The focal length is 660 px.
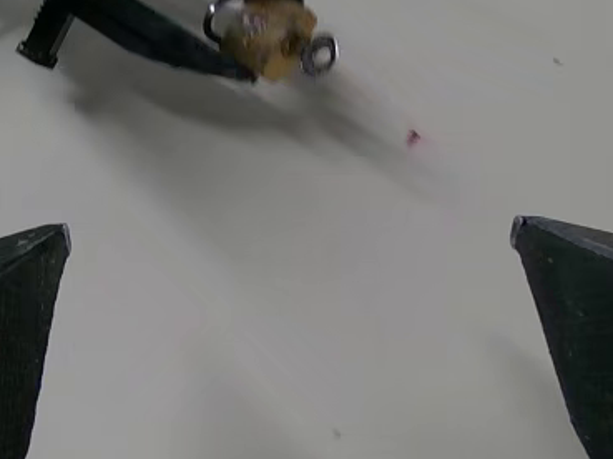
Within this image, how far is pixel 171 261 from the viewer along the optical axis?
0.639ft

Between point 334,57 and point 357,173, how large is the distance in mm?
46

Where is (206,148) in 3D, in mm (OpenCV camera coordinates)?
(-33, -27, 216)

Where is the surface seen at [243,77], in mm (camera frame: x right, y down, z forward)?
(-19, -47, 199)

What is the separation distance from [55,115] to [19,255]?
0.17 metres

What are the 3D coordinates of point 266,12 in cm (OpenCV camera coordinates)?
(-1.2, -6.4, 19.0)

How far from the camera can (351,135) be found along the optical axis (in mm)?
213

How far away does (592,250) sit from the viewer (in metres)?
0.09

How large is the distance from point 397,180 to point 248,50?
0.06m

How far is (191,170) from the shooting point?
21.2 cm

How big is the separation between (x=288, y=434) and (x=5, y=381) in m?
0.09

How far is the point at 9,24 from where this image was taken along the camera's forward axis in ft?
0.86

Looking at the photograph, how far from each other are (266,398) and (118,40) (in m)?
0.12

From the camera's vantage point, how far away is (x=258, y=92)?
0.740 ft

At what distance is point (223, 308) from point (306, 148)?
2.36 inches

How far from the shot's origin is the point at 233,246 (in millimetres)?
195

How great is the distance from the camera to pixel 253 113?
0.725 feet

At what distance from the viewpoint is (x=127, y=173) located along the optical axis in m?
0.21
